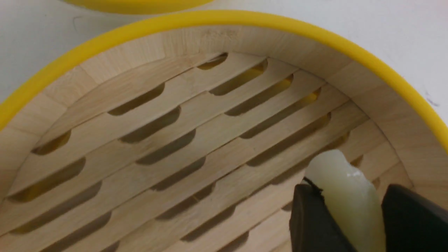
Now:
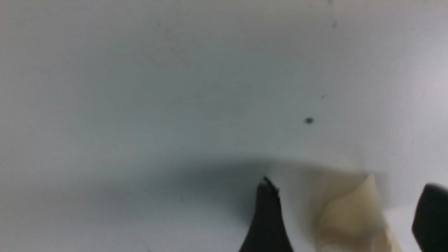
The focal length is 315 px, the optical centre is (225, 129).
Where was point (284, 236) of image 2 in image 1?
on the gripper
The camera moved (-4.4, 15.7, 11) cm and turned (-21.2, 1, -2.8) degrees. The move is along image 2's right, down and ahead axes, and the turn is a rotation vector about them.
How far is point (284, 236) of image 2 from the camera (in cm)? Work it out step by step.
Same point in image 1: it moves with the camera, so can't triangulate
Estimated depth ≈ 7.9 cm
